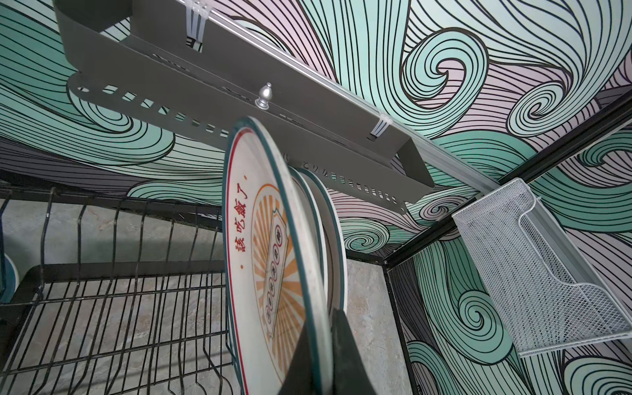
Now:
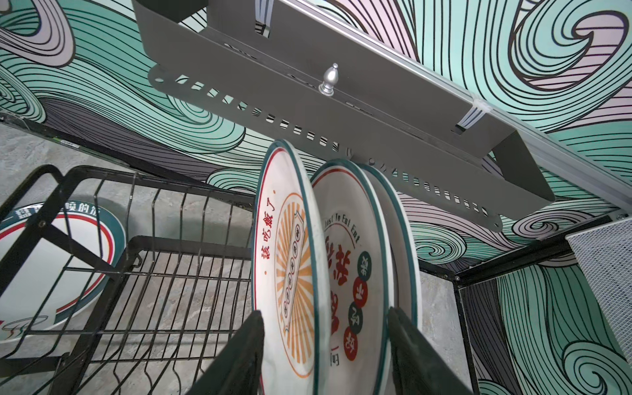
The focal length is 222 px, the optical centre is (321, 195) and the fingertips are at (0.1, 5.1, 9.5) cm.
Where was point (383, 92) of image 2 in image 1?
[311, 107]
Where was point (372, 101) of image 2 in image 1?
[301, 113]
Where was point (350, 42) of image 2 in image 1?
[280, 63]
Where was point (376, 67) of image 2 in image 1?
[304, 86]
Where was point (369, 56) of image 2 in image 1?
[297, 76]
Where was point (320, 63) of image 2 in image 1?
[253, 79]
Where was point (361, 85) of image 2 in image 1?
[291, 99]
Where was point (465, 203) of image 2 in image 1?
[380, 195]
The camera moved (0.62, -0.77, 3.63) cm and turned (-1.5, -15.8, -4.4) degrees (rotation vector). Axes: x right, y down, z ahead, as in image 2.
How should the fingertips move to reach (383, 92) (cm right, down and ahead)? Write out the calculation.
Same point in image 1: (311, 107)
Lens distortion: small
Without the rotation = (311, 107) rotated by (1.5, 15.8, 4.4) degrees = (381, 99)
Shift in y = 99 − 92 = 7 px, too small to triangulate
Depth ≈ 28.0 cm
Right of the camera ≈ 7.7 cm
Down from the camera ≈ -12.0 cm
Offset = (right, down, depth) − fingertips = (7.7, -12.0, 28.0) − (0.1, 5.1, 9.5) = (7.6, -17.1, 18.5) cm
Would the fingertips close on that exact spot? no
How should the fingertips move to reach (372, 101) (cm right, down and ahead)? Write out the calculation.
Same point in image 1: (301, 113)
Lens distortion: small
Without the rotation = (301, 113) rotated by (1.5, 15.8, 4.4) degrees = (370, 106)
Shift in y = 106 − 101 = 5 px, too small to triangulate
Depth ≈ 28.9 cm
Right of the camera ≈ 6.5 cm
Down from the camera ≈ -11.3 cm
Offset = (right, down, depth) − fingertips = (6.5, -11.3, 28.9) − (0.1, 5.1, 9.5) = (6.4, -16.4, 19.4) cm
Would the fingertips close on that exact spot? no
